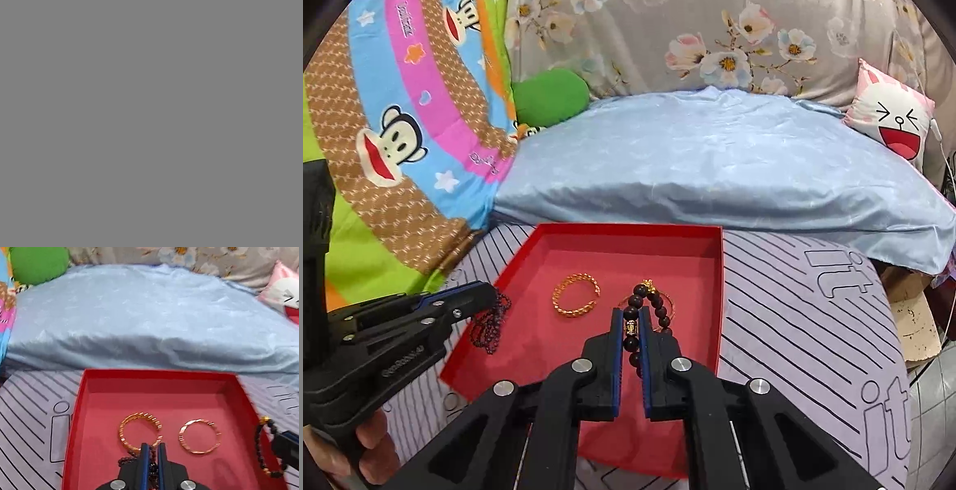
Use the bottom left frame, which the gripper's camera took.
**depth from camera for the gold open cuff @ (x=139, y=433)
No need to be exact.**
~24 centimeters.

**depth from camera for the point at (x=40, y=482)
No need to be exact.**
~17 centimeters.

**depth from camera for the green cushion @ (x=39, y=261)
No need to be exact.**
~70 centimeters.

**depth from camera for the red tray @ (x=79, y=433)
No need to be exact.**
~22 centimeters.

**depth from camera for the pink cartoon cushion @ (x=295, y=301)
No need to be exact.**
~79 centimeters.

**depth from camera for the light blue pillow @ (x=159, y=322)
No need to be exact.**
~44 centimeters.

